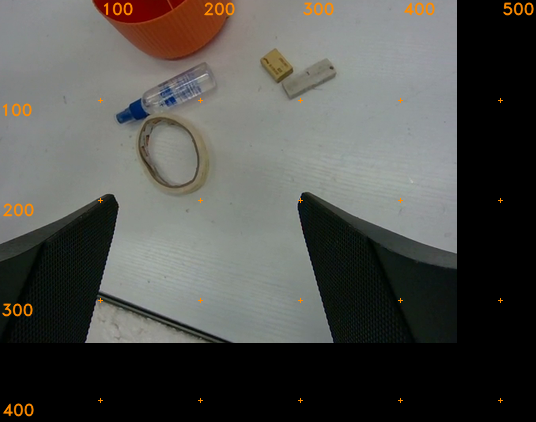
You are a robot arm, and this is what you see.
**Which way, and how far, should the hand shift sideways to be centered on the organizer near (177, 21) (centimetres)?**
3.2 cm to the left

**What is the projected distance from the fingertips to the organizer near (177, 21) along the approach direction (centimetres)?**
22.4 cm

